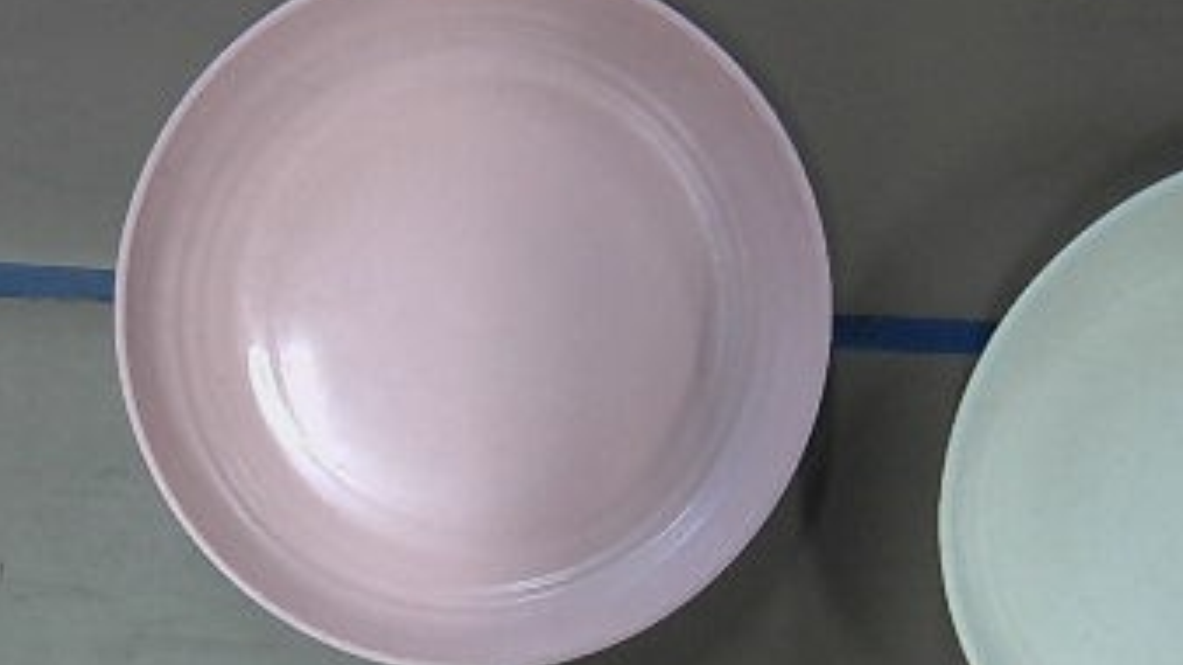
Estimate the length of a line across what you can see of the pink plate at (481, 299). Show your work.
Actual span ≈ 20.4 cm
Edge pixels: (120, 311), (827, 311)
Span in the image = 827 − 120 = 707 px
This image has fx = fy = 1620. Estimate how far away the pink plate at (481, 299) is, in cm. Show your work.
Depth = focal length × actual span ÷ span in the image = 1620 × 20.4 ÷ 707 = 46.7 cm
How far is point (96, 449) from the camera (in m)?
0.491
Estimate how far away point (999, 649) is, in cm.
47.6
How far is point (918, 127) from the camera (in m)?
0.469
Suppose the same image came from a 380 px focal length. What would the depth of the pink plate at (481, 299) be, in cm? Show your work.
Depth = focal length × actual span ÷ span in the image = 380 × 20.4 ÷ 707 = 11.0 cm
